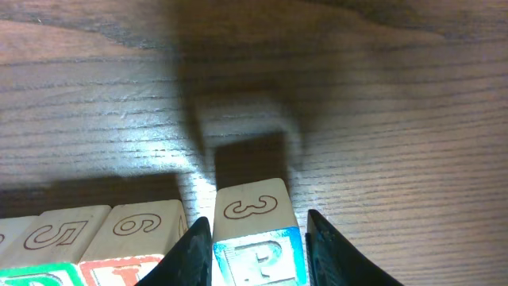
**If a spotlight sweeping sideways lit the block at (x=258, y=249) first and then the wooden cube at (x=41, y=257), which way was it moving, right or left?**
left

**Compared with the block at (x=258, y=249), which side edge of the frame is the wooden cube at (x=41, y=257) closer to, right or left?**
left

